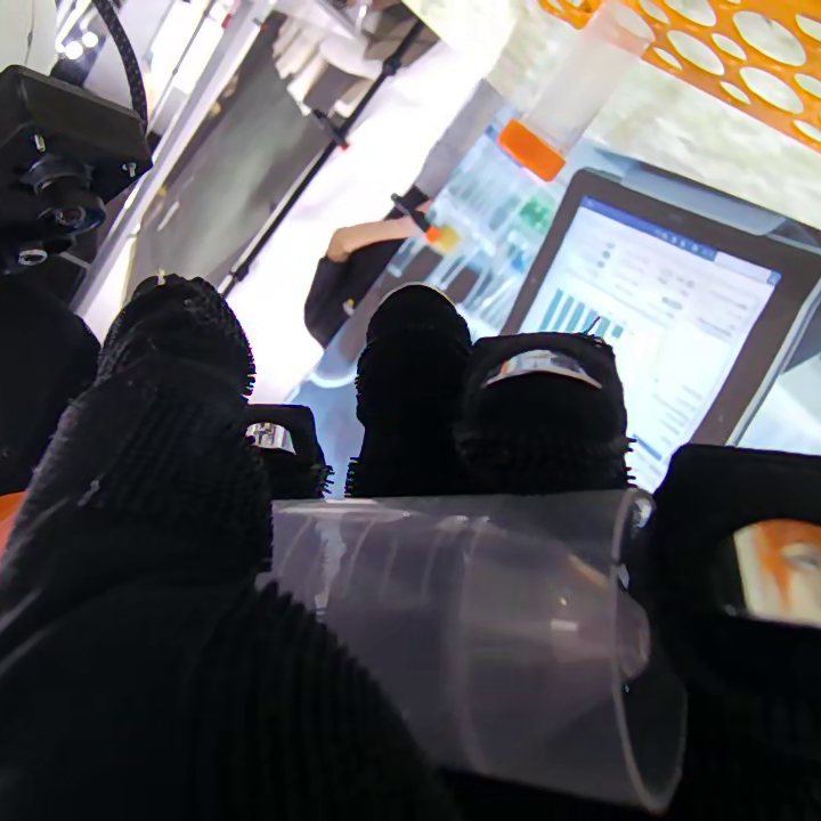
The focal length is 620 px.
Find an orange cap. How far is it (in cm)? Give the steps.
Pixel: (525, 146)
Endpoints: (503, 129), (557, 172)
Size in pixels = √((557 − 503)² + (172 − 129)²) = 69 px
Real size ≈ 3.2 cm
Depth = focal length × real size ÷ size in pixels = 620 × 3.2 ÷ 69 = 28.8 cm
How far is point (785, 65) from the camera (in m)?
0.224
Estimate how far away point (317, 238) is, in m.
1.322
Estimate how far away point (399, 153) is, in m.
1.226
